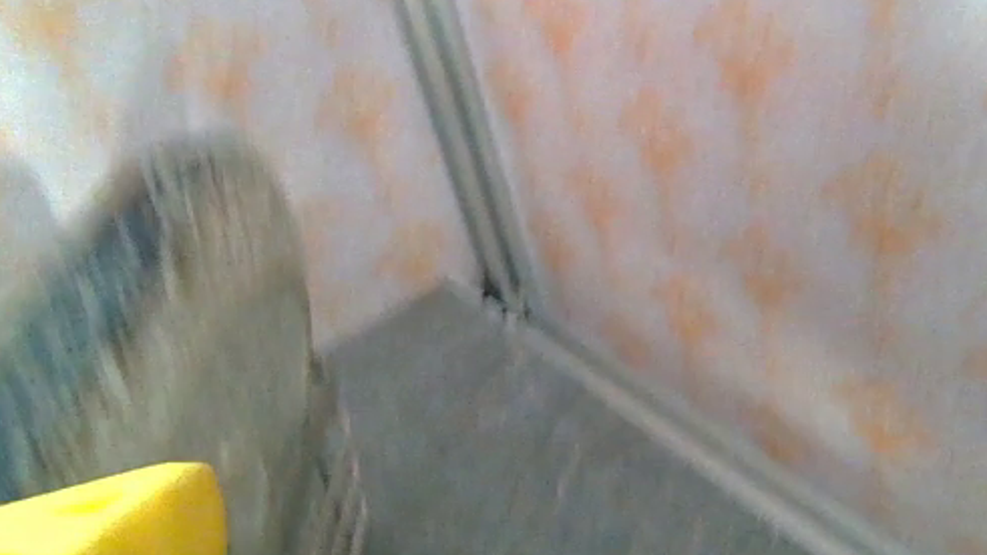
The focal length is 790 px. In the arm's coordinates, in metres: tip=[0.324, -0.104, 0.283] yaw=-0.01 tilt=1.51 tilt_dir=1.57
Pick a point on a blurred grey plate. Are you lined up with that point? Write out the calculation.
Blurred grey plate: at (153, 312)
Spot straight below the gripper: below the picture
Error right in the picture ≈ -0.115 m
Error up in the picture ≈ 0.086 m
Picture right, in the arm's axes = (cos(yaw), sin(yaw)) = (cos(-0.01), sin(-0.01)) = (1.000, -0.010)
Picture up, in the arm's axes = (-sin(yaw), cos(yaw)) = (0.010, 1.000)
Move = error right * picture right + error up * picture up = -0.115 * (1.000, -0.010) + 0.086 * (0.010, 1.000) = (-0.114, 0.087) m
Goal = tip + move = (0.324, -0.104) + (-0.114, 0.087) = (0.210, -0.017) m
Length of the move = sqrt((-0.114)^2 + 0.087^2) = 0.143 m
Lined up (within 0.02 m)? 0.143 >= 0.02, so no
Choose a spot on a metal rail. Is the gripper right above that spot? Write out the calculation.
Metal rail: at (766, 483)
Spot straight below the gripper: below the picture
Error right in the picture ≈ 0.031 m
Error up in the picture ≈ 0.247 m
Picture right, in the arm's axes = (cos(yaw), sin(yaw)) = (cos(-0.01), sin(-0.01)) = (1.000, -0.010)
Picture up, in the arm's axes = (-sin(yaw), cos(yaw)) = (0.010, 1.000)
Move = error right * picture right + error up * picture up = 0.031 * (1.000, -0.010) + 0.247 * (0.010, 1.000) = (0.033, 0.247) m
Goal = tip + move = (0.324, -0.104) + (0.033, 0.247) = (0.357, 0.143) m
Length of the move = sqrt(0.033^2 + 0.247^2) = 0.249 m
Lined up (within 0.02 m)? 0.249 >= 0.02, so no
